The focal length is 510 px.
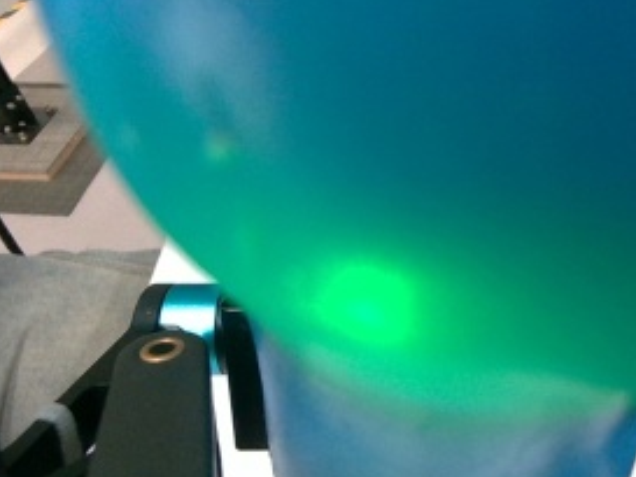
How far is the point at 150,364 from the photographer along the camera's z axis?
2.79 inches

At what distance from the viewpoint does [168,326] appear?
0.088 meters

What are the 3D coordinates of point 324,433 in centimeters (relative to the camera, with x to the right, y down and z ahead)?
(0.1, 2.7, 7.1)

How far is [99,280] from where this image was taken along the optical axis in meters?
0.354

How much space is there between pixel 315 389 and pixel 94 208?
130.9 centimetres

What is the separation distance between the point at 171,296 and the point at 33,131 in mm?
1619

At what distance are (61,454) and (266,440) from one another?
0.035 metres

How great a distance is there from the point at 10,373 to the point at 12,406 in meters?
0.019

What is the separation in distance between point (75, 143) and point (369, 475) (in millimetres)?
1569

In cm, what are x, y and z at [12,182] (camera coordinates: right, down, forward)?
(-78.2, -14.5, 135.7)

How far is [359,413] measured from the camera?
2.53 inches

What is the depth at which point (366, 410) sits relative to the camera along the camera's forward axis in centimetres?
6.3

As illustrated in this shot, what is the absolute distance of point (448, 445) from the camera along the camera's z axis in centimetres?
6.2

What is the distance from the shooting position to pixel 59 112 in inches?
60.73

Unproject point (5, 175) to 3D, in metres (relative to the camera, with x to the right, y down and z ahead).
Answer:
(-0.805, -0.164, 1.365)

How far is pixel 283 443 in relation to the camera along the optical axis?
8.2 cm

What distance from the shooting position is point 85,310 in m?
0.337
